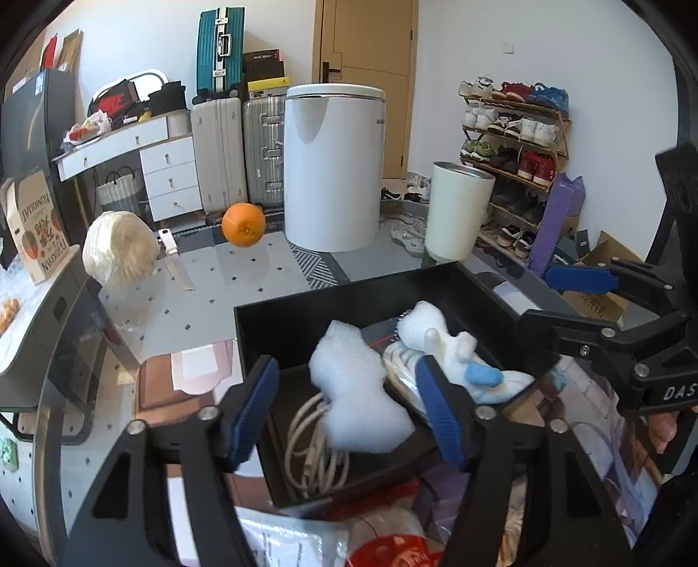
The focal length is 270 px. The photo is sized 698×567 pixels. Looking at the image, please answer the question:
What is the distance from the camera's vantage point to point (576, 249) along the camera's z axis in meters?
0.938

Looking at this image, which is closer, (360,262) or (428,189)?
(360,262)

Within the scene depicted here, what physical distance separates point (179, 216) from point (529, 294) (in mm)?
1817

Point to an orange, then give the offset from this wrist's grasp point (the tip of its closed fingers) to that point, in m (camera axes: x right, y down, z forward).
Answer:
[243, 225], offset (-0.138, -0.121, 0.202)

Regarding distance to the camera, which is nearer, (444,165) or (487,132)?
(444,165)

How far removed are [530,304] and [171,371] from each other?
0.405 meters

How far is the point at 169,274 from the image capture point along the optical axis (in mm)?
308

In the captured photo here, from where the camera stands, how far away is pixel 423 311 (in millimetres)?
198

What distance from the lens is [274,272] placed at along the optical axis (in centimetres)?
32.1

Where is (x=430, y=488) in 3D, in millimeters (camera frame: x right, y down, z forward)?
(54, 128, 132)

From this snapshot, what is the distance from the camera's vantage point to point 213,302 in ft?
0.883

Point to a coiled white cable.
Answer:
(316, 449)

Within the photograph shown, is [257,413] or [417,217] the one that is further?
[417,217]

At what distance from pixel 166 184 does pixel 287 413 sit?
5.438 ft

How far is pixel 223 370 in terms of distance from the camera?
200mm

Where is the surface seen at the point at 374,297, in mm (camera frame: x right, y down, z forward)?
(19, 5, 193)

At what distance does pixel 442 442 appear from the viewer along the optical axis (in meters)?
0.075

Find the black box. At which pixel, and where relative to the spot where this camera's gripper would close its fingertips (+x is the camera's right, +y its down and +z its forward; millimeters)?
(306, 314), offset (-27, -18, 46)

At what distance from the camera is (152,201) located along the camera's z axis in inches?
49.46

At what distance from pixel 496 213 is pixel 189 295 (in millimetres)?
1778
